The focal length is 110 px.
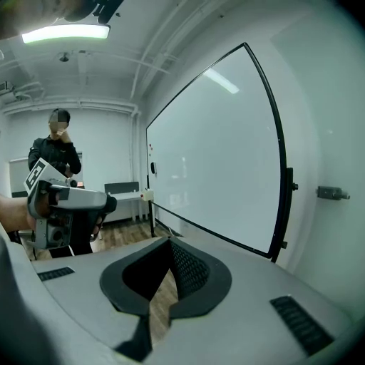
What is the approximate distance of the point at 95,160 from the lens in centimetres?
192.6

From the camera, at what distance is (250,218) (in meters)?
0.39

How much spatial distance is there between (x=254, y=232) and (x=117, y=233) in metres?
2.37

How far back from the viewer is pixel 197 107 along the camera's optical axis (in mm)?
541

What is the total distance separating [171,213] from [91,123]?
2726 millimetres

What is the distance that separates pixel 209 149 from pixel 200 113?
8.51 inches

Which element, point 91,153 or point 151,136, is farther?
point 91,153

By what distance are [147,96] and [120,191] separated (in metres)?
2.65

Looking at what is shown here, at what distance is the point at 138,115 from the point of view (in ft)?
7.83

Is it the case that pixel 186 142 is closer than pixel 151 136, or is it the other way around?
pixel 186 142

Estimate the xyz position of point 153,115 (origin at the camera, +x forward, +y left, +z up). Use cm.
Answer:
(224.5, 67.7, 161.0)

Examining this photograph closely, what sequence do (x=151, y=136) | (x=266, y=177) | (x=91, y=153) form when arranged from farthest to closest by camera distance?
1. (x=91, y=153)
2. (x=151, y=136)
3. (x=266, y=177)

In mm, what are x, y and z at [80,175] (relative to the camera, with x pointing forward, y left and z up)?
(1727, 2188, 165)

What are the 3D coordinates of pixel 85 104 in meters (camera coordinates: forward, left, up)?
(1.471, 2.061, 1.704)

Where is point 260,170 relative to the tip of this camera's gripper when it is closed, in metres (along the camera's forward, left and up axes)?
(0.247, -0.301, 0.096)

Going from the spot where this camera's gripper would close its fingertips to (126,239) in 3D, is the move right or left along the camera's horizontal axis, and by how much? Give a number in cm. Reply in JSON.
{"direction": "left", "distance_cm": 101.8}

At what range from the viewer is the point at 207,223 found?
0.56m

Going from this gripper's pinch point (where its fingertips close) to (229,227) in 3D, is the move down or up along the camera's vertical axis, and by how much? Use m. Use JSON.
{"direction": "down", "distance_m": 0.152}

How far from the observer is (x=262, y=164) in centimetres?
34.3

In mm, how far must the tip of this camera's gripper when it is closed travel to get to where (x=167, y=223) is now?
2140

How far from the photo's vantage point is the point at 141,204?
266.1 centimetres

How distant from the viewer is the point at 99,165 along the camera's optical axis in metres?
1.99

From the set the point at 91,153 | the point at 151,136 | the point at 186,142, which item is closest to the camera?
the point at 186,142

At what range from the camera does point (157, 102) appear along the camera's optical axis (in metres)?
2.05

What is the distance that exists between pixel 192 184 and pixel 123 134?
8.359 feet

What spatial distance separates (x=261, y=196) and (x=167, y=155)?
2.237ft

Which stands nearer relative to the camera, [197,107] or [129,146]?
[197,107]
